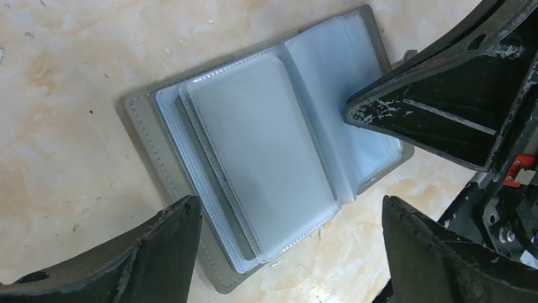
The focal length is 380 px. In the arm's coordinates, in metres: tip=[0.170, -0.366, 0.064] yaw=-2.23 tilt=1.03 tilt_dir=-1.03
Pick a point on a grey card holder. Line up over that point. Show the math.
Grey card holder: pixel (249, 140)
Spot straight below the gripper: (246, 199)
Error right in the picture ≈ 0.001 m
Error up in the picture ≈ 0.028 m
Picture right, in the arm's axes = (cos(yaw), sin(yaw)) = (cos(-2.23), sin(-2.23)) = (-0.612, -0.790)
Picture up, in the arm's axes = (-sin(yaw), cos(yaw)) = (0.790, -0.612)
Move = error right × picture right + error up × picture up = 0.001 × (-0.612, -0.790) + 0.028 × (0.790, -0.612) = (0.022, -0.018) m
Target = tip + move = (0.170, -0.366) + (0.022, -0.018) = (0.192, -0.384) m
Length of the move = √(0.022² + (-0.018)²) = 0.028 m
Lined up before the move (within 0.02 m)? 0.028 ≥ 0.02, so no
